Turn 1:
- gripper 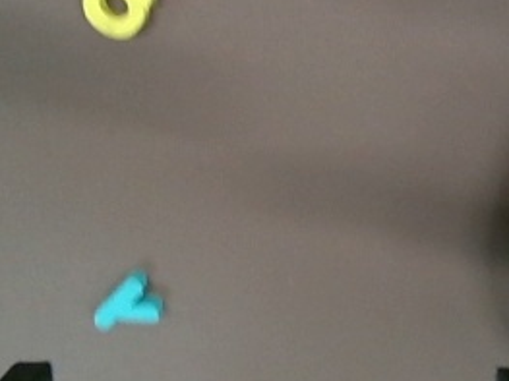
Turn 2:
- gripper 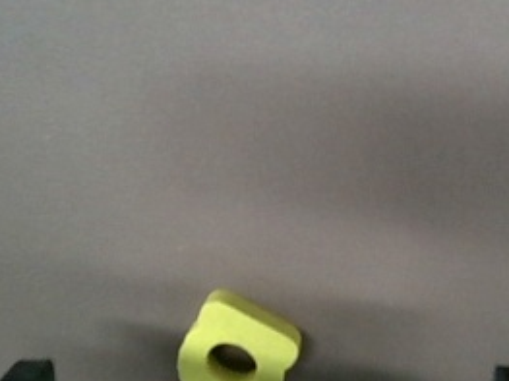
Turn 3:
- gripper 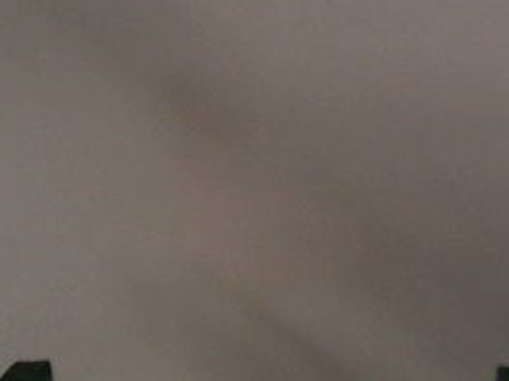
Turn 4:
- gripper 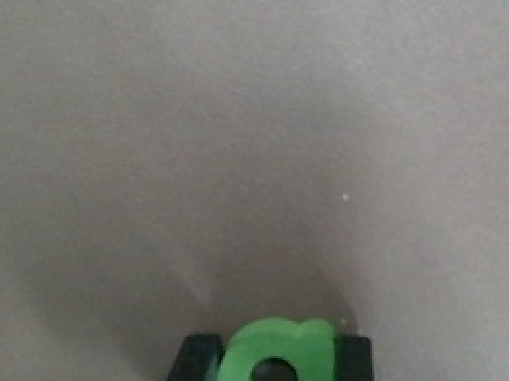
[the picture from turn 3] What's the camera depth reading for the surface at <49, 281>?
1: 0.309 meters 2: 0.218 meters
1

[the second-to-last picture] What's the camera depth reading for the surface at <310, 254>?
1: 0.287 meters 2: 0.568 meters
1

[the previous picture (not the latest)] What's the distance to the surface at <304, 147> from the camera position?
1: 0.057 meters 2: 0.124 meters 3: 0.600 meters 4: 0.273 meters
4

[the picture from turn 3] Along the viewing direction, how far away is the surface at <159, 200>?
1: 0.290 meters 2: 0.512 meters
1

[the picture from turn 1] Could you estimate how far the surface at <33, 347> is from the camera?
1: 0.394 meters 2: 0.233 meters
1

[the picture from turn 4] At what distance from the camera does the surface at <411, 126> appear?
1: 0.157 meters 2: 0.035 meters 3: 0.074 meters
1

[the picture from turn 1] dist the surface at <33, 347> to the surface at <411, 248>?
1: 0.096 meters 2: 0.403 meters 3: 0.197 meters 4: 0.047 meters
3

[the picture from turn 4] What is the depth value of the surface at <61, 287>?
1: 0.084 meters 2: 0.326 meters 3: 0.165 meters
3

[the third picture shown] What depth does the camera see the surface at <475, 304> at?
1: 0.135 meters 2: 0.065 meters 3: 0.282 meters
3

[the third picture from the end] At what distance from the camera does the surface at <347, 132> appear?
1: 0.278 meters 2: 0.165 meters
2

